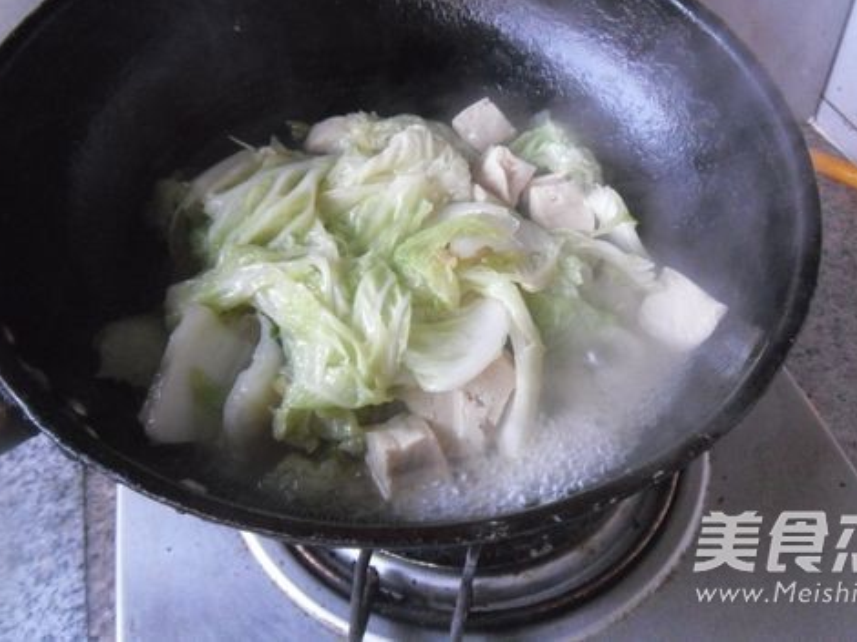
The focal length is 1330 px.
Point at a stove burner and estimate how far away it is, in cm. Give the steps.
Position in the image: (504, 573)
Edge pixels: (292, 599), (686, 544)
Span in the image = √((686 − 292)² + (599 − 544)²) = 398 px
Actual span ≈ 17.9 cm
Distance = focal length × actual span / span in the image = 1330 × 17.9 / 398 = 59.8 cm
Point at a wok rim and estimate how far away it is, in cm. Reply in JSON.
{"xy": [383, 529], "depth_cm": 48.4}
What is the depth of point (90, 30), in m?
0.642
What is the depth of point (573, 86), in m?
0.720
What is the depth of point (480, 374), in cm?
59.4
